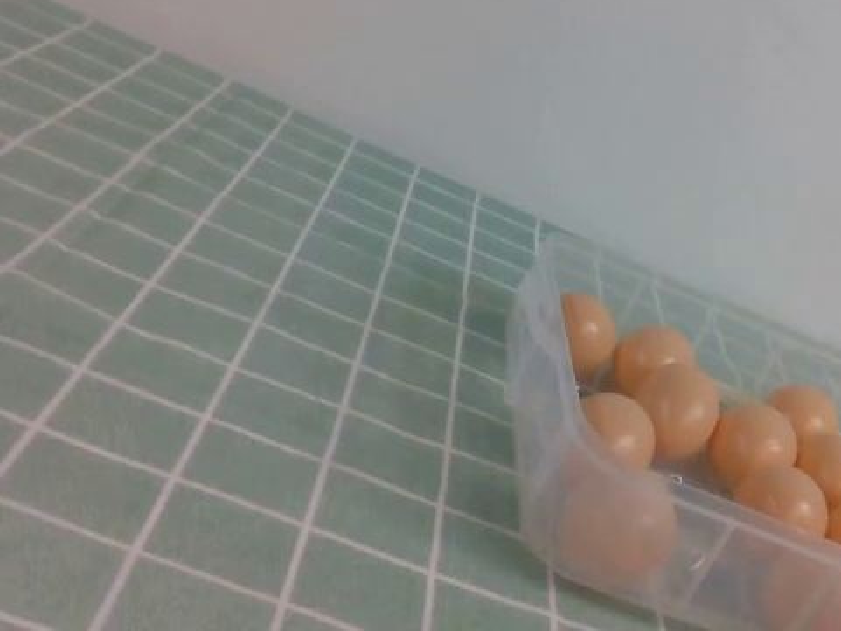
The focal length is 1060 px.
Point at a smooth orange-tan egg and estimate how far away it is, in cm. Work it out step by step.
Pixel: (654, 346)
Opposite edges: (614, 372), (685, 337)
Span in the image = sqrt((685 - 614)**2 + (372 - 337)**2) = 79 px
Physical span ~ 4.2 cm
Depth = focal length * physical span / span in the image = 1060 * 4.2 / 79 = 56.4 cm
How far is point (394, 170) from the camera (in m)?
0.748
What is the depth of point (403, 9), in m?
0.736
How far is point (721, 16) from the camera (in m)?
0.740
